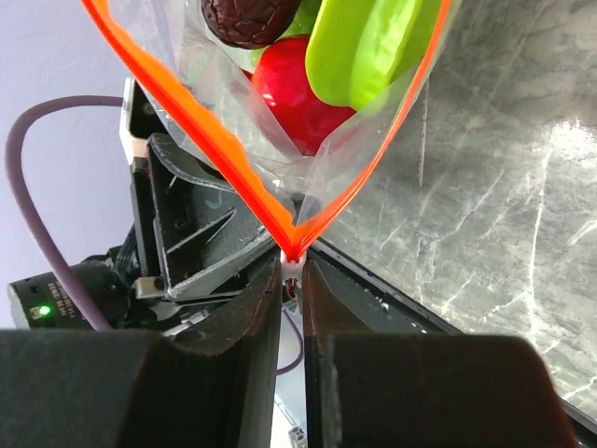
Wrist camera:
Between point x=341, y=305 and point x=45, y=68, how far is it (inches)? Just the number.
25.0

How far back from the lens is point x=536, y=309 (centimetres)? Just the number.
21.5

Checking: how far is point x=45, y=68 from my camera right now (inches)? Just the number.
20.9

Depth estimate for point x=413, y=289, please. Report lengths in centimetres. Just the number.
30.4

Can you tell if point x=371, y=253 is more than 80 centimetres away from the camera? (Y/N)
N

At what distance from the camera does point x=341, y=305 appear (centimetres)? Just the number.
9.6

